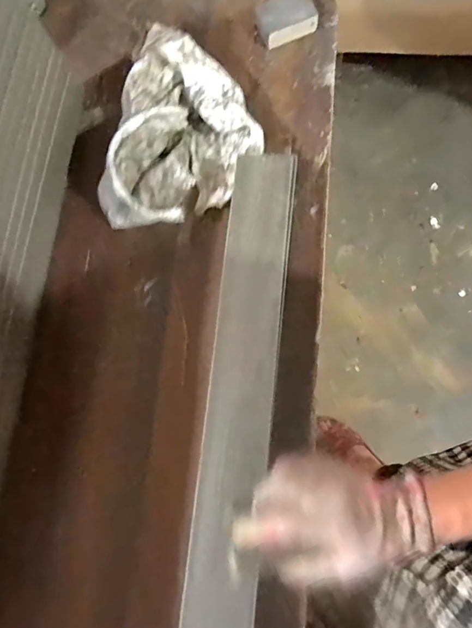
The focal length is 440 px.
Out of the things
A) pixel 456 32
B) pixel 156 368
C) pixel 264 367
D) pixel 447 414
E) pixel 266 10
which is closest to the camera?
pixel 264 367

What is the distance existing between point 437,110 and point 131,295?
1.271 meters

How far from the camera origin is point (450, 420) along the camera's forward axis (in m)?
1.216

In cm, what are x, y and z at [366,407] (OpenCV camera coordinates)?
(36.4, 26.1, 121.7)

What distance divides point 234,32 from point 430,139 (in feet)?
3.194

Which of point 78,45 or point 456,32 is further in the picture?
point 456,32

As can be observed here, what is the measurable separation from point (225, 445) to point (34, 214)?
314 millimetres

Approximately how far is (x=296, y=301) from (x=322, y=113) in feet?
0.809

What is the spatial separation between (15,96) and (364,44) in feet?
4.545

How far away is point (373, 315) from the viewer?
126.8 cm

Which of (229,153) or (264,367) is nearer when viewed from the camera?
(264,367)

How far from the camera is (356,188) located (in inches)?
52.00

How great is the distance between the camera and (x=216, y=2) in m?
0.604

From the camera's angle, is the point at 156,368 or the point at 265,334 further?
the point at 156,368

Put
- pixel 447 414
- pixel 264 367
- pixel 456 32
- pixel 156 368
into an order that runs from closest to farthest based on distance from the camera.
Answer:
pixel 264 367, pixel 156 368, pixel 447 414, pixel 456 32

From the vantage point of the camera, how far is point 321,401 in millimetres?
1197

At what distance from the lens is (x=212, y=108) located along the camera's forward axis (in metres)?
0.493

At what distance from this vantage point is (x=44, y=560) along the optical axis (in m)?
0.440

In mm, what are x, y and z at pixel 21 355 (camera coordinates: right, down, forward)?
(-223, 43, 455)

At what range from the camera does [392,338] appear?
4.150 ft

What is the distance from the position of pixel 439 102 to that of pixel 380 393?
0.915 meters

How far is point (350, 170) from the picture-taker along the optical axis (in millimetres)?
1324

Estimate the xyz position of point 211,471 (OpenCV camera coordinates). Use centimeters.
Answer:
(-2.2, 14.1, 39.1)
